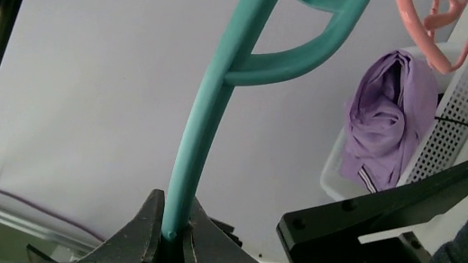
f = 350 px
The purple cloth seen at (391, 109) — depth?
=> 59.7 cm
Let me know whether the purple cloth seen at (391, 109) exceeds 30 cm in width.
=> no
